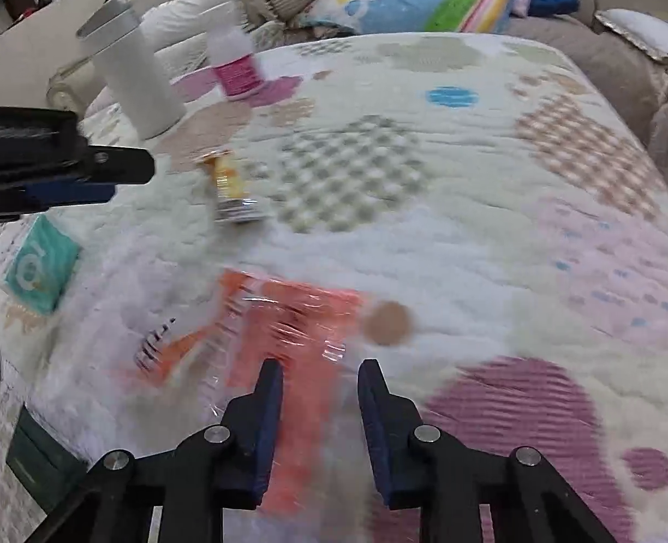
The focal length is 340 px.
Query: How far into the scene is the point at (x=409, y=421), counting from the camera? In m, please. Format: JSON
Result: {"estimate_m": 0.08}
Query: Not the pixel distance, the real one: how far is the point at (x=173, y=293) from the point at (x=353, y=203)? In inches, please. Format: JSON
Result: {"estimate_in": 4}
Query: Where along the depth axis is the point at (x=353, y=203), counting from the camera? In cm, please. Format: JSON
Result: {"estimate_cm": 19}
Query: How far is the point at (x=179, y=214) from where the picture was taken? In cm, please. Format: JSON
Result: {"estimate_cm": 22}
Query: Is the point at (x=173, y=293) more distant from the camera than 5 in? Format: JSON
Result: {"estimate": true}
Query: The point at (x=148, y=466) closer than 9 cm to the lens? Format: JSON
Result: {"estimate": true}
